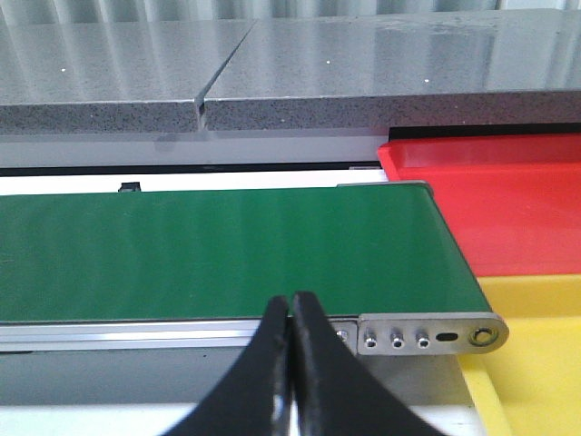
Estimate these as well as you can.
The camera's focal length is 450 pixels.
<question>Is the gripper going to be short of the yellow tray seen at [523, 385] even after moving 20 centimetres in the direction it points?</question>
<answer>Nope</answer>
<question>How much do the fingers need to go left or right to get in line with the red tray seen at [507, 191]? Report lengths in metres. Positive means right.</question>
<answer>+0.235</answer>
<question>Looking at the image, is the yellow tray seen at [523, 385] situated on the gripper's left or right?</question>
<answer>right</answer>
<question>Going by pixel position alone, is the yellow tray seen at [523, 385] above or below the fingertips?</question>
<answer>Below</answer>
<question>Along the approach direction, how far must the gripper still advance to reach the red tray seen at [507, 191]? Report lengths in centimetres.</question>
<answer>37.4</answer>
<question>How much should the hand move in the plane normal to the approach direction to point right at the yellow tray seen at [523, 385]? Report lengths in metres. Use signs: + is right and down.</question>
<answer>[+0.145, +0.135]</answer>
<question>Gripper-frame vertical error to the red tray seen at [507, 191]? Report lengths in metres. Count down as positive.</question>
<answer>+0.086</answer>
